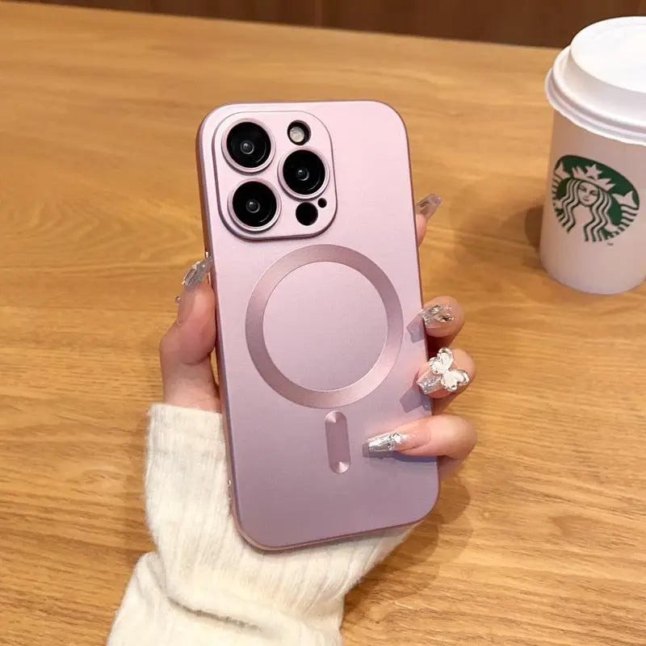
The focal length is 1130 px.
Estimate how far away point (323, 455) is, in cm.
37.2
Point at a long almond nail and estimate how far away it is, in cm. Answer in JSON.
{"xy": [388, 443], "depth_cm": 37.4}
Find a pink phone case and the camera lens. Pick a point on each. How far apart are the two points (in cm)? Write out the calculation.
Pink phone case: at (316, 327), depth ~ 38.0 cm
Camera lens: at (254, 204), depth ~ 37.9 cm
Gap in the image plane ~ 4.6 cm
Depth gap = 38.0 - 37.9 = 0.1 cm
Distance = sqrt(gap in the image plane**2 + depth gap**2) = sqrt(4.6**2 + 0.1**2) = 4.6 cm
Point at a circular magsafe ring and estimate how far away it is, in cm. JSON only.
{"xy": [259, 329], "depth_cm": 37.4}
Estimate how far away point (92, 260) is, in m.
0.486
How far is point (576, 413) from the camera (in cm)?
43.4
